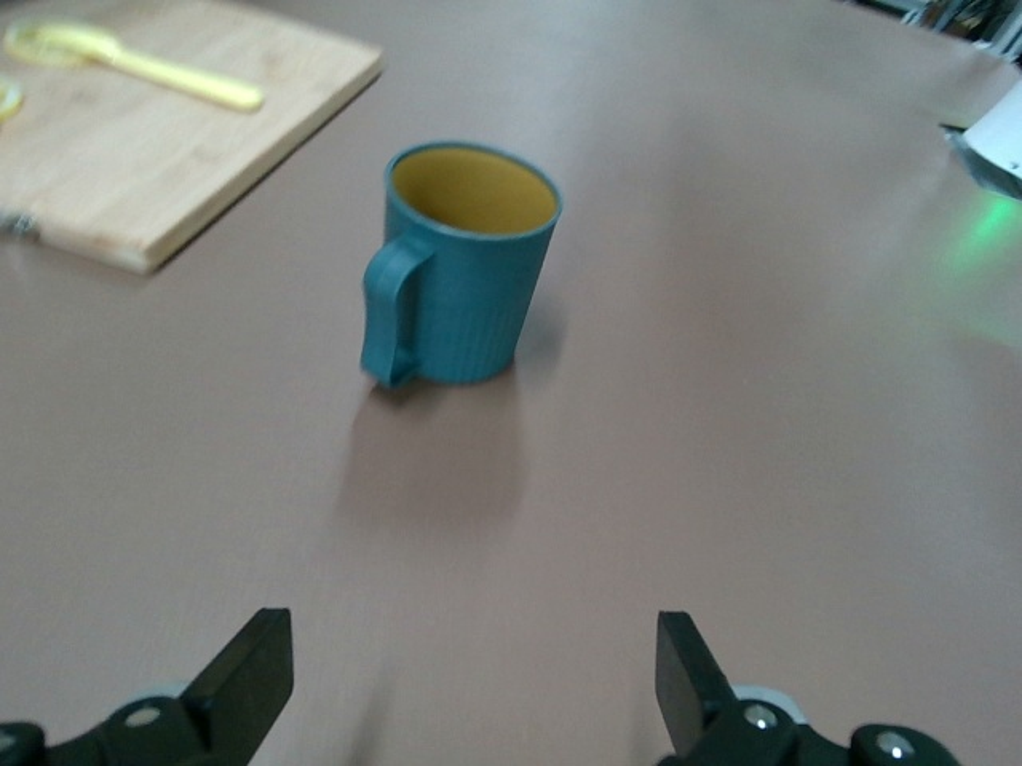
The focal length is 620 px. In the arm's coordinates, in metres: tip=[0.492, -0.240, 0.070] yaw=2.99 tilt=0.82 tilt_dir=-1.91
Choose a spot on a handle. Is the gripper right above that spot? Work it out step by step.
Handle: at (388, 359)
Spot straight below the gripper: (446, 700)
Offset right in the image: about -0.037 m
Offset up in the image: about 0.131 m
Image right, in the arm's axes = (cos(yaw), sin(yaw)) = (cos(2.99), sin(2.99)) = (-0.989, 0.151)
Image up, in the arm's axes = (-sin(yaw), cos(yaw)) = (-0.151, -0.989)
Move = offset right * image right + offset up * image up = -0.037 * (-0.989, 0.151) + 0.131 * (-0.151, -0.989) = (0.017, -0.135) m
Target = tip + move = (0.492, -0.240) + (0.017, -0.135) = (0.509, -0.375) m
Distance to move = sqrt(0.017^2 + (-0.135)^2) = 0.136 m
Lined up (within 0.02 m)? 0.136 >= 0.02, so no
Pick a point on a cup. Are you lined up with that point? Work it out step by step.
Cup: at (473, 211)
Spot straight below the gripper: (446, 700)
Offset right in the image: about -0.006 m (measured in the arm's xy plane; from this camera angle, the point appears right of the landing spot)
Offset up in the image: about 0.216 m
Image right, in the arm's axes = (cos(yaw), sin(yaw)) = (cos(2.99), sin(2.99)) = (-0.989, 0.151)
Image up, in the arm's axes = (-sin(yaw), cos(yaw)) = (-0.151, -0.989)
Move = offset right * image right + offset up * image up = -0.006 * (-0.989, 0.151) + 0.216 * (-0.151, -0.989) = (-0.027, -0.215) m
Target = tip + move = (0.492, -0.240) + (-0.027, -0.215) = (0.465, -0.455) m
Distance to move = sqrt((-0.027)^2 + (-0.215)^2) = 0.217 m
Lined up (within 0.02 m)? 0.217 >= 0.02, so no
